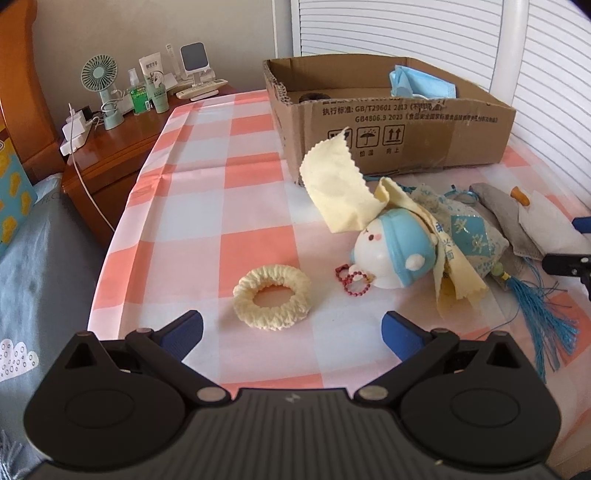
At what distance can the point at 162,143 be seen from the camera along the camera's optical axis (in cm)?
32.3

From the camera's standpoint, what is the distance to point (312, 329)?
6.04 inches

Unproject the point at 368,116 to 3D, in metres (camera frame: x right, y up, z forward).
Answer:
(0.059, 0.103, 0.191)

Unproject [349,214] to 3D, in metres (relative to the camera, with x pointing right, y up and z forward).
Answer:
(0.036, 0.021, 0.170)

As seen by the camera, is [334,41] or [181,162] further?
[334,41]

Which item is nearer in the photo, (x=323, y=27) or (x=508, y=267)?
(x=508, y=267)

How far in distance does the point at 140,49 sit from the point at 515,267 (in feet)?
3.313

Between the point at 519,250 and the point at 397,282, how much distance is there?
0.115 metres

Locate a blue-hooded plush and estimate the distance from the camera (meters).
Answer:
[395,254], 0.139 meters

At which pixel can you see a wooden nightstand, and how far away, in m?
[107, 147], 0.479 m

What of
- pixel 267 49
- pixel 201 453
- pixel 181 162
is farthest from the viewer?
pixel 267 49

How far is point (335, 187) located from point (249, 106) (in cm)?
30.1

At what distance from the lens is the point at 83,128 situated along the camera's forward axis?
1.611 ft

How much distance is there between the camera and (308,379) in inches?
5.29

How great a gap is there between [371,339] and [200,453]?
124 mm

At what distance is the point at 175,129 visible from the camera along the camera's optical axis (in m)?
0.346

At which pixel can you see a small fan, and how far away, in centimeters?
(102,84), 47.5 centimeters

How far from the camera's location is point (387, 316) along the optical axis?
0.129m

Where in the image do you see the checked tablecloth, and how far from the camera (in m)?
[207,184], 0.247 m

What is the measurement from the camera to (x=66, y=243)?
397mm

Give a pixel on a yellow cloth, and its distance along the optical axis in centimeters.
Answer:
(338,188), 15.5 centimeters

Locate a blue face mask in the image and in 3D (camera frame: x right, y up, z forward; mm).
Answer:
[421,82], at (172, 221, 288)

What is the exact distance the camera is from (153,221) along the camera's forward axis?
0.713 feet
